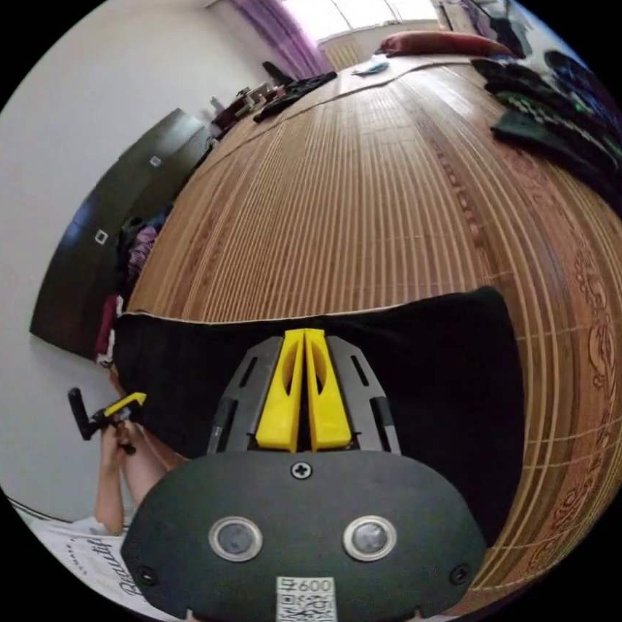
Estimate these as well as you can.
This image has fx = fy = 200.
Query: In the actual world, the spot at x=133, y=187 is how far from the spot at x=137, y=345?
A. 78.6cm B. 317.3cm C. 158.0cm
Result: C. 158.0cm
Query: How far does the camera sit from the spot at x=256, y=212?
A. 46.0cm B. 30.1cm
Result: A. 46.0cm
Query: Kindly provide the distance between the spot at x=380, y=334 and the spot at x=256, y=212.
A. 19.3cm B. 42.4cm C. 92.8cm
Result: B. 42.4cm
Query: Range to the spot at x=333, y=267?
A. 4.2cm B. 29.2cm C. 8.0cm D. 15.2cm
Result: B. 29.2cm
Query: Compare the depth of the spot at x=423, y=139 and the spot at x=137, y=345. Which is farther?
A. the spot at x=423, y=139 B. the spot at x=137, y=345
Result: B. the spot at x=137, y=345
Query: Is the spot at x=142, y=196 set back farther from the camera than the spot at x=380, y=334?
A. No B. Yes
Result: B. Yes
